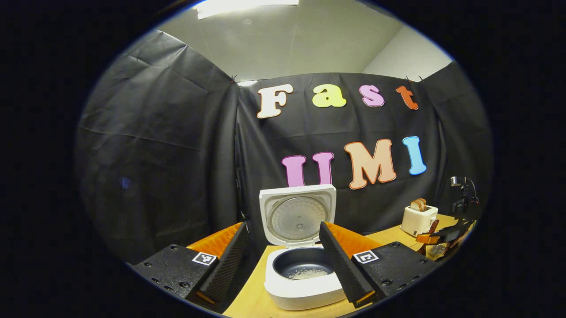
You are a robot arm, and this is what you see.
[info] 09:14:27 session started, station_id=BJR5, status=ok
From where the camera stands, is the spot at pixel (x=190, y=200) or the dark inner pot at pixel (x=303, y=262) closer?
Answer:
the dark inner pot at pixel (x=303, y=262)
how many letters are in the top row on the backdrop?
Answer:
there are four letters in the top row.
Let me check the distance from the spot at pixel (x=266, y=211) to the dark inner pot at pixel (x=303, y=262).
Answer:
about 26.3cm
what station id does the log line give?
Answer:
it's BJR5
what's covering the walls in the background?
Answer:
the walls are covered with black fabric or sheeting.
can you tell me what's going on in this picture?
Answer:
a two-fingered gripper is reaching toward an open white rice cooker on a wooden table, with a toaster off to the right and colorful letters on a black backdrop behind.
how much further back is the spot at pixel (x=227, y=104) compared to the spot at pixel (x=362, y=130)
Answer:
about 11.7cm
